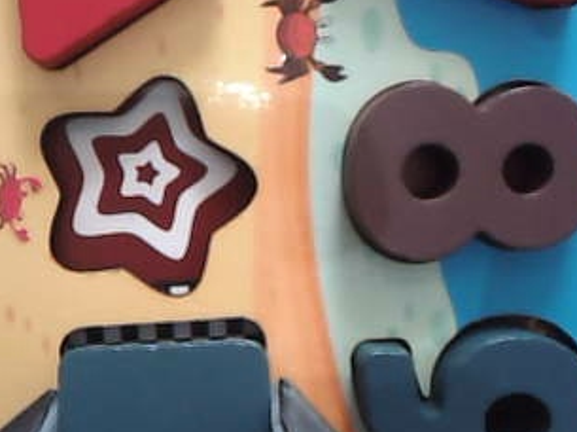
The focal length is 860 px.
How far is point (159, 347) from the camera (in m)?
0.121
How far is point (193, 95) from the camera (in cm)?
12.9
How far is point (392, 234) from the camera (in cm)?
12.6
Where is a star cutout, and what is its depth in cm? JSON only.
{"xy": [118, 222], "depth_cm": 13.5}
